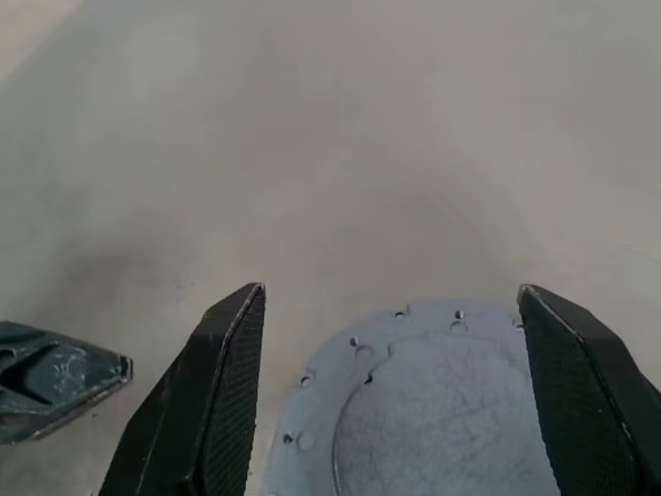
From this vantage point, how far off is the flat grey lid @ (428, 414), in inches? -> 4.8 inches
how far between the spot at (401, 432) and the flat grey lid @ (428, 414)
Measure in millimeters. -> 8 millimeters
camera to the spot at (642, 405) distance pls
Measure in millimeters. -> 69 millimeters
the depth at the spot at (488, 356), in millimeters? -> 128 millimeters
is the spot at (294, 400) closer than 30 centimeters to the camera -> yes
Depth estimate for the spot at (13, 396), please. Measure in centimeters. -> 12.2 centimeters
